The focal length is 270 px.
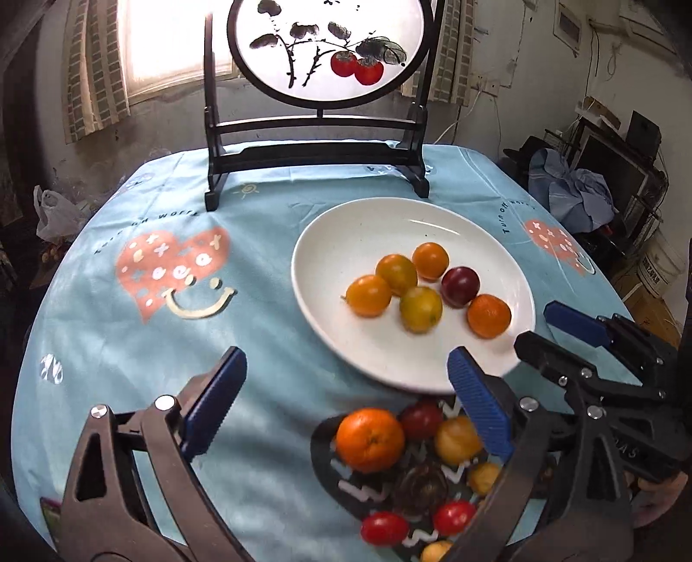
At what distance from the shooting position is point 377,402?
187mm

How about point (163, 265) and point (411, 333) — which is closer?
point (411, 333)

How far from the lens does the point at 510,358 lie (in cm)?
19.1

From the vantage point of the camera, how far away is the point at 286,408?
0.583 ft

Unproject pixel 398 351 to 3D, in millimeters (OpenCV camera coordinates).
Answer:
(45, 65, 215)

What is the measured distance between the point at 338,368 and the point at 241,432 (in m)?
0.093

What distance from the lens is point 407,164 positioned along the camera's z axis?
449 mm

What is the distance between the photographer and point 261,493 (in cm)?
13.0

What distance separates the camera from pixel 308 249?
0.866 ft

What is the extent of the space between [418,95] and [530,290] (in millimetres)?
355

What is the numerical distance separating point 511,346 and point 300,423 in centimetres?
19.6

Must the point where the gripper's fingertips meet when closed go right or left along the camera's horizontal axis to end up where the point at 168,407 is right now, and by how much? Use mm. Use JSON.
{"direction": "left", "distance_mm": 57}

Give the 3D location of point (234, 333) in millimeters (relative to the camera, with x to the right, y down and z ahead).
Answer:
(-100, 53, 218)

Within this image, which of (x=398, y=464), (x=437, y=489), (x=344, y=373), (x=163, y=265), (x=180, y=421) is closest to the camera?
(x=180, y=421)

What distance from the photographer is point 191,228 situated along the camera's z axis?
30.4cm

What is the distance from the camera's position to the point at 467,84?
730mm

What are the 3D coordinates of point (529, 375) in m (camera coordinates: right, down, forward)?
(0.183, 0.101, 0.206)

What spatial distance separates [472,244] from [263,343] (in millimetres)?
274

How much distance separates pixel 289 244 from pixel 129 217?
0.282 metres

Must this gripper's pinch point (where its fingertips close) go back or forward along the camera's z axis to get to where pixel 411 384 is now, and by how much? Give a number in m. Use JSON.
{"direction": "forward", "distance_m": 0.035}

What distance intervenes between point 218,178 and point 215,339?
0.909ft

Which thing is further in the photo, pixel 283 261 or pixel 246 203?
pixel 246 203

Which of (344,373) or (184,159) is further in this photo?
(184,159)

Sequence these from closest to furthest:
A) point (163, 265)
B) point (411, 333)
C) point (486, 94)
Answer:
point (411, 333)
point (163, 265)
point (486, 94)

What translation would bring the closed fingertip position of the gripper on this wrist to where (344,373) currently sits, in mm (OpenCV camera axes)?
(-2, 44, 70)

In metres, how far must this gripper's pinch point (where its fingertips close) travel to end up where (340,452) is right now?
0.080

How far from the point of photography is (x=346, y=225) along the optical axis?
0.310m
